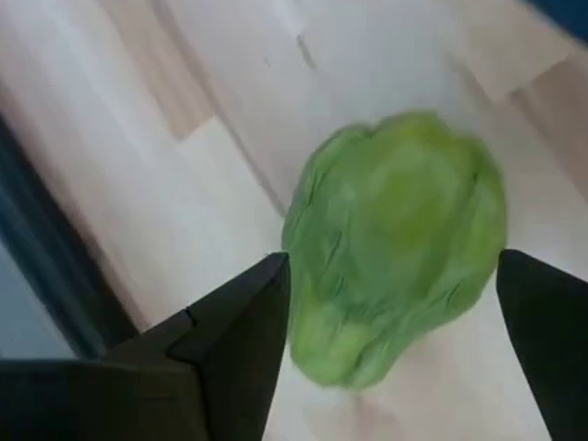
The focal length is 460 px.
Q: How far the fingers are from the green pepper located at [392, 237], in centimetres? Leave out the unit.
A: 1.4
